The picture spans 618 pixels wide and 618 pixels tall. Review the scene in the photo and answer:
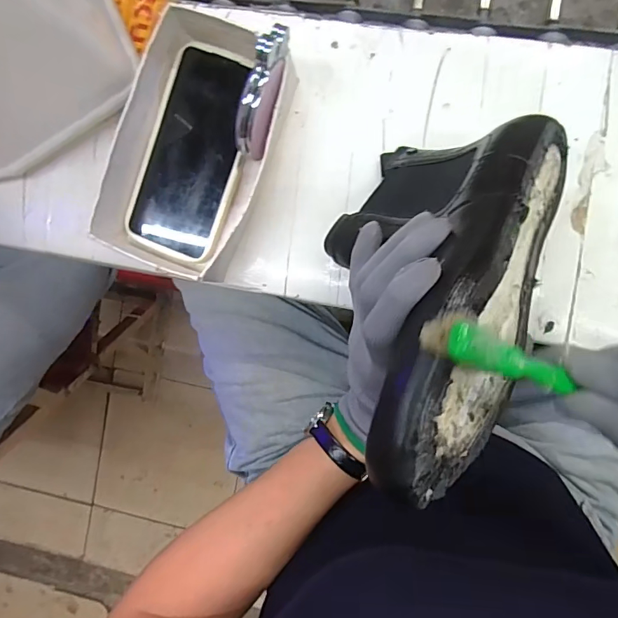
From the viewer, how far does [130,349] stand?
1.188 meters

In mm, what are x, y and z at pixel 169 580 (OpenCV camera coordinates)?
(-87, 170, 276)

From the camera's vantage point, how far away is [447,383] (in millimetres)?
189

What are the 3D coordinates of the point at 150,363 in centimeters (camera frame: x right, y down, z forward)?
(-43.6, 15.1, 121.4)

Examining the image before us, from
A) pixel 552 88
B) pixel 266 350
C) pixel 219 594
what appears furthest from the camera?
pixel 266 350

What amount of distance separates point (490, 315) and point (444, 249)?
0.125ft

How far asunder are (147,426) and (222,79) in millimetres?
1092

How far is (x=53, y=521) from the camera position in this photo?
4.319 ft

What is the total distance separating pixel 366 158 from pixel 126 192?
20.3 cm

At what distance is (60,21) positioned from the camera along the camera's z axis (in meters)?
0.288

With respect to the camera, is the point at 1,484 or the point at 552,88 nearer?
the point at 552,88

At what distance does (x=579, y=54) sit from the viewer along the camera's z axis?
1.119 feet

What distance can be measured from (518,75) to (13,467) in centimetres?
143.2

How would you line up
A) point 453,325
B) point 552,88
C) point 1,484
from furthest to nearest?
point 1,484
point 552,88
point 453,325

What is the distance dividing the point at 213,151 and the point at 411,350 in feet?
0.840

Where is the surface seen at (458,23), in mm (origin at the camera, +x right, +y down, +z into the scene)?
(130, -248, 384)

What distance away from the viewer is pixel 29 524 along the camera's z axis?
128.3 cm

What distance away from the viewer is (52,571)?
1.337 metres

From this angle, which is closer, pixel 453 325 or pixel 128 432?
pixel 453 325

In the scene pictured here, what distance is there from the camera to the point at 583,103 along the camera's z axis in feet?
1.127

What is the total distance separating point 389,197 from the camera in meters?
0.318

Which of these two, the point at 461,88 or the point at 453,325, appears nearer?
the point at 453,325

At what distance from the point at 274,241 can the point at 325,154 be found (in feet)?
0.276
